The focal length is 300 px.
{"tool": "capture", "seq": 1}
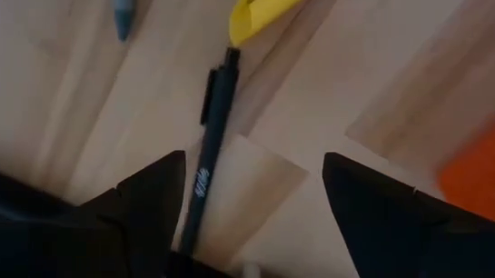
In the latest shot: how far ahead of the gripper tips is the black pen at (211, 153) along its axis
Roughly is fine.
approx. 0.04 m
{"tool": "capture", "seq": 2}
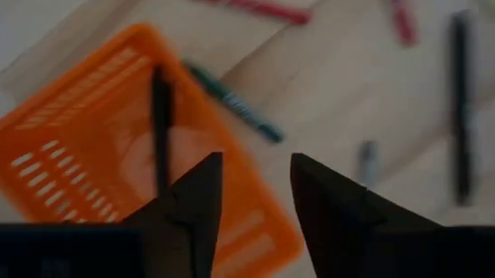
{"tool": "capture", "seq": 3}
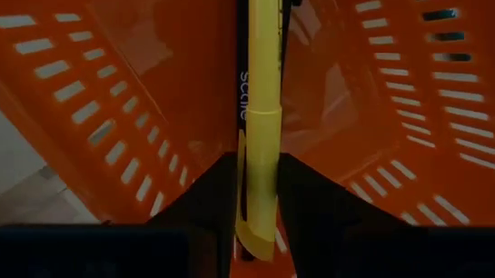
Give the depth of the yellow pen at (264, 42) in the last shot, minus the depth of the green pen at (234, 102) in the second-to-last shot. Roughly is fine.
-0.12 m
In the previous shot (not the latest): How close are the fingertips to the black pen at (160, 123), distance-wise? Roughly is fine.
approx. 0.11 m
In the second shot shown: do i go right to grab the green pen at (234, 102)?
no
